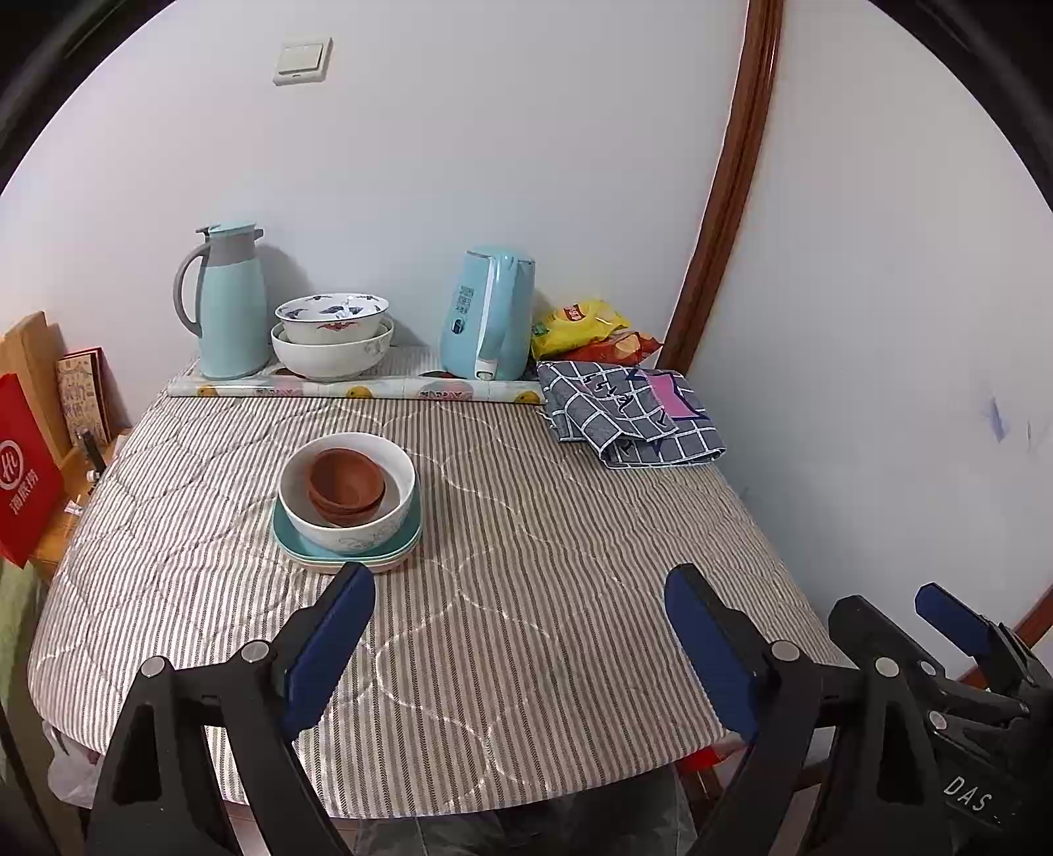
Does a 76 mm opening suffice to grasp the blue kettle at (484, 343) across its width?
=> No.
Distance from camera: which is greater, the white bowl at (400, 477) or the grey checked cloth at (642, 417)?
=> The grey checked cloth.
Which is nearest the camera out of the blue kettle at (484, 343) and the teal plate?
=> The teal plate.
